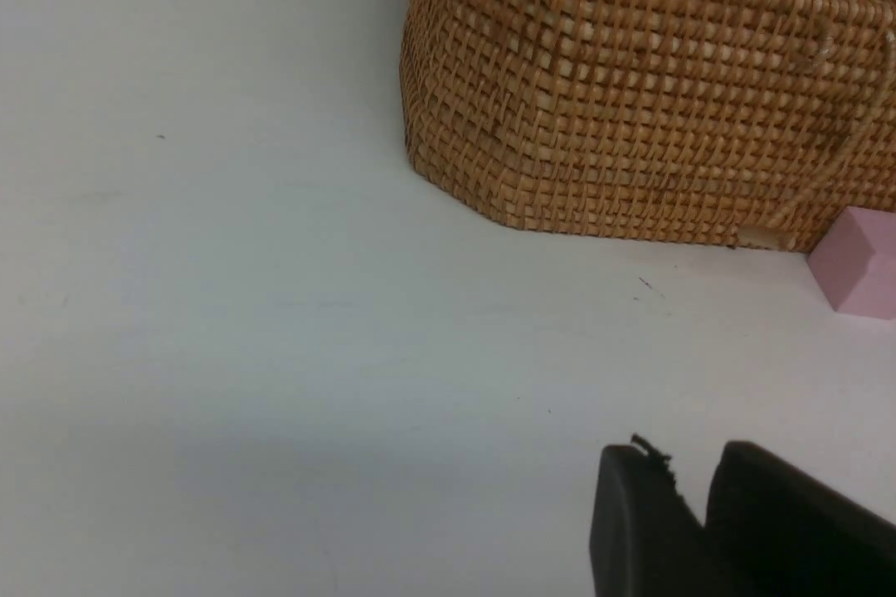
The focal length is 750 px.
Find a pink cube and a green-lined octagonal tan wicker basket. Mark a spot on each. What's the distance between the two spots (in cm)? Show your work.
Pink cube: at (864, 258), depth ≈ 32.2 cm
Green-lined octagonal tan wicker basket: at (683, 121), depth ≈ 29.9 cm
Offset across the image ≈ 10.1 cm
Depth offset = 32.2 - 29.9 = 2.3 cm
Distance = sqrt(offset across the image^2 + depth offset^2) = sqrt(10.1^2 + 2.3^2) = 10.4 cm
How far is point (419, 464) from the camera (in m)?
0.240
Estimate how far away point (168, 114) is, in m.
0.349
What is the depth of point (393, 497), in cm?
23.0
